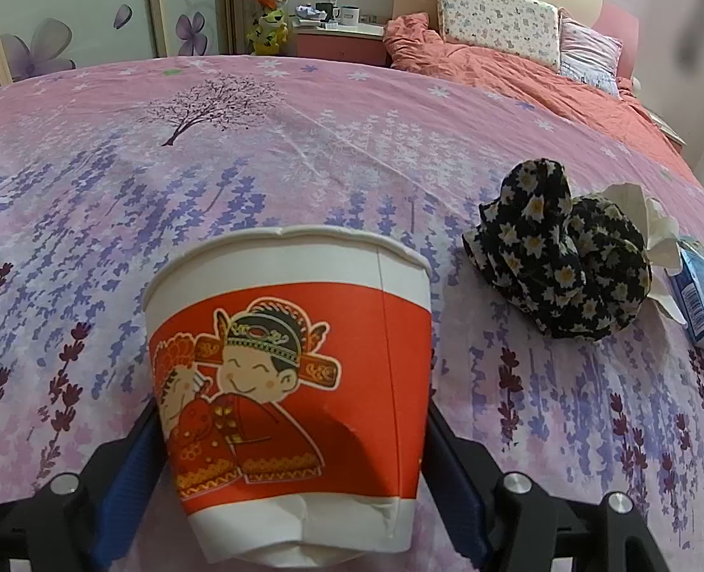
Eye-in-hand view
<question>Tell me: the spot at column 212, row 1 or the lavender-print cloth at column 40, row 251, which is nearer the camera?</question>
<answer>The lavender-print cloth at column 40, row 251 is closest.</answer>
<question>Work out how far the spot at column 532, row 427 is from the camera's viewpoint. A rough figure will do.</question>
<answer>Approximately 13 centimetres.</answer>
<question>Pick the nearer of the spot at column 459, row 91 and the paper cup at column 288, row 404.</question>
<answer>Going with the paper cup at column 288, row 404.</answer>
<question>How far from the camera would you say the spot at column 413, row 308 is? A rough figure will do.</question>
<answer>The camera is 10 centimetres from the spot at column 413, row 308.</answer>
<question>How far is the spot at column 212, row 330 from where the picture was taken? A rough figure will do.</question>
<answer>9 centimetres from the camera.</answer>
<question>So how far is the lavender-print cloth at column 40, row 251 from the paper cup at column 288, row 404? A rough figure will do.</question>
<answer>They're about 17 centimetres apart.</answer>
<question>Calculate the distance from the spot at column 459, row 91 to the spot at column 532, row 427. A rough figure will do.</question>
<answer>I get 33 centimetres.</answer>
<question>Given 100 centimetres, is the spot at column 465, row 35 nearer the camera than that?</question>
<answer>No</answer>
